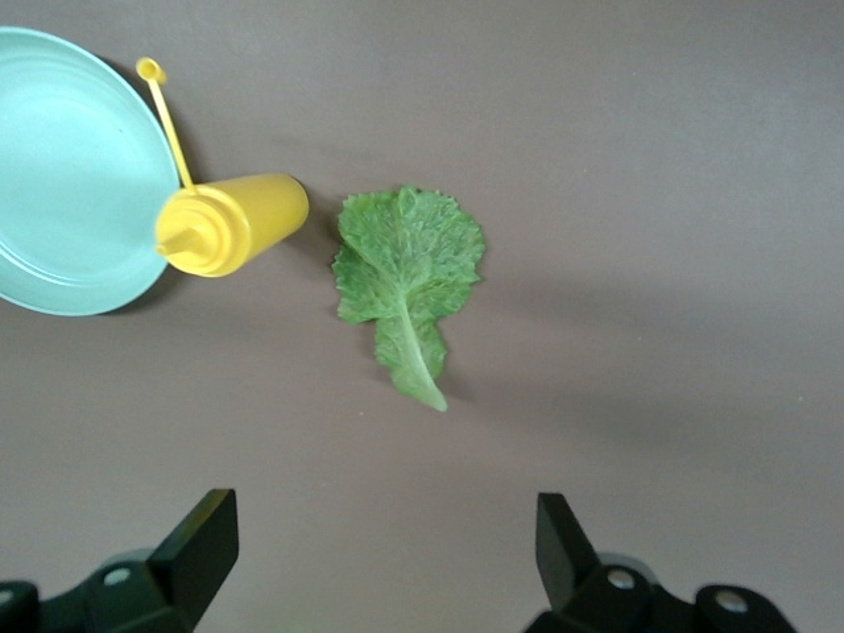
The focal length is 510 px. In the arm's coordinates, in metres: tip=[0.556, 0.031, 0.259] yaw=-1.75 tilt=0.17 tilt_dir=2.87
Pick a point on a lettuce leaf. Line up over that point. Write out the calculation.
Lettuce leaf: pixel (406, 273)
Where the gripper would land: (412, 307)
Offset right in the picture ≈ -0.004 m
Offset up in the picture ≈ 0.028 m
Picture right, in the arm's axes = (cos(yaw), sin(yaw)) = (cos(-1.75), sin(-1.75)) = (-0.178, -0.984)
Picture up, in the arm's axes = (-sin(yaw), cos(yaw)) = (0.984, -0.178)
Move = offset right · picture right + offset up · picture up = -0.004 · (-0.178, -0.984) + 0.028 · (0.984, -0.178) = (0.028, -0.001) m
Target = tip + move = (0.556, 0.031) + (0.028, -0.001) = (0.584, 0.030) m
Distance to move = √(0.028² + (-0.001)²) = 0.028 m
Lined up before moving (within 0.02 m)? 0.028 ≥ 0.02, so no
